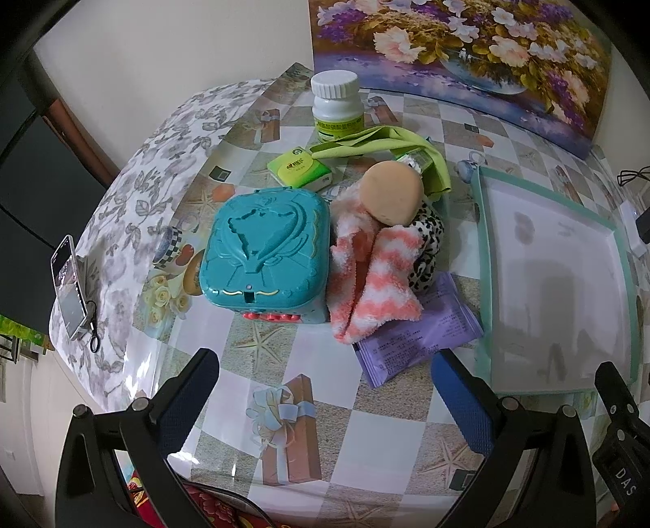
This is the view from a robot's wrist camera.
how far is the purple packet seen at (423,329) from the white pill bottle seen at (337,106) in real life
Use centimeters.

22.9 cm

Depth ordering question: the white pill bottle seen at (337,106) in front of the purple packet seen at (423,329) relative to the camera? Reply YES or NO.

NO

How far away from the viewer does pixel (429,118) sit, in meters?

0.300 m

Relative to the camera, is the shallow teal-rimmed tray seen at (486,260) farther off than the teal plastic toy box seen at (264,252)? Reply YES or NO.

YES

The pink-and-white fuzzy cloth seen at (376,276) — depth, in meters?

0.151 m

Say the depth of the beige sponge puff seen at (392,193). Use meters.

0.164 m

